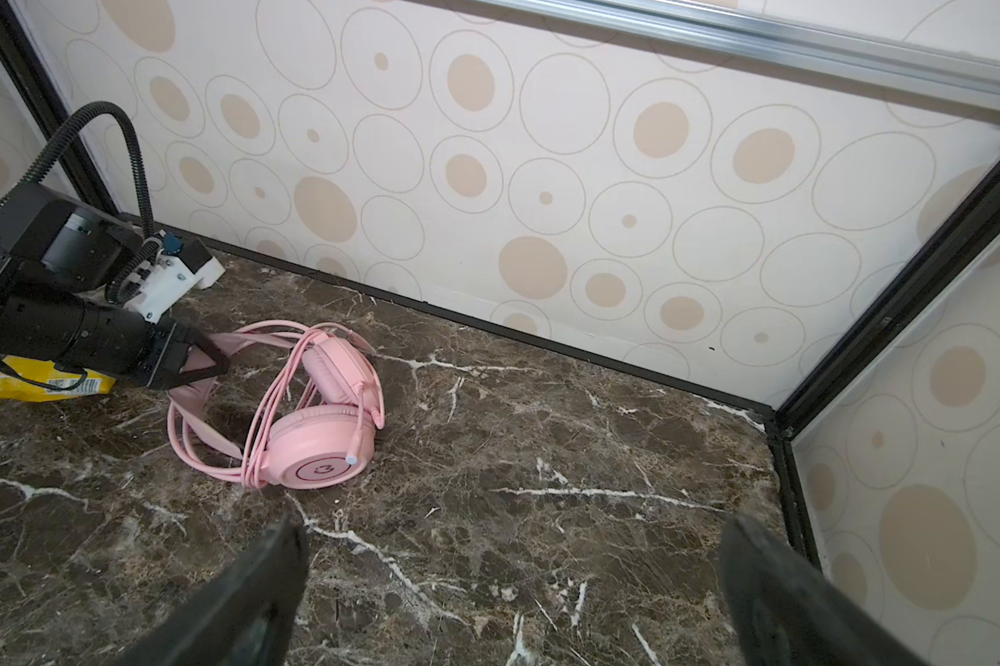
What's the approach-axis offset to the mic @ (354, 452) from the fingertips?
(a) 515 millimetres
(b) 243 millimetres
b
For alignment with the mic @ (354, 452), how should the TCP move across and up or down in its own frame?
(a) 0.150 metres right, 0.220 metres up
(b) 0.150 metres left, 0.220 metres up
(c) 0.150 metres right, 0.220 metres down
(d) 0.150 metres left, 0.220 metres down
d
